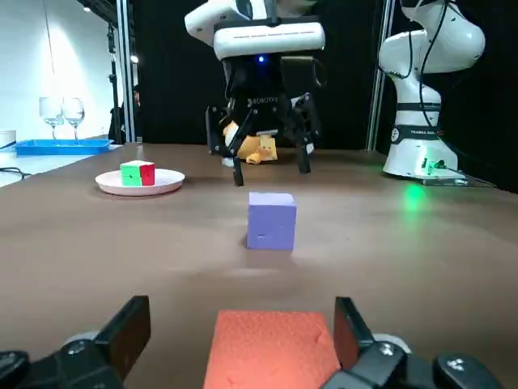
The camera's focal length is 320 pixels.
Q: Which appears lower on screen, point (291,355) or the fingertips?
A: Point (291,355) is lower in the image.
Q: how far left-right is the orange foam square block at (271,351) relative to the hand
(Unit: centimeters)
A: Should be 1.4 cm to the right.
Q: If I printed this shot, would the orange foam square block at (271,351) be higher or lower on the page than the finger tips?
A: In the shot, the orange foam square block at (271,351) appears lower than the finger tips.
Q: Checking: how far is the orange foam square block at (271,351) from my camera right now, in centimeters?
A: Depth: 15.0 cm.
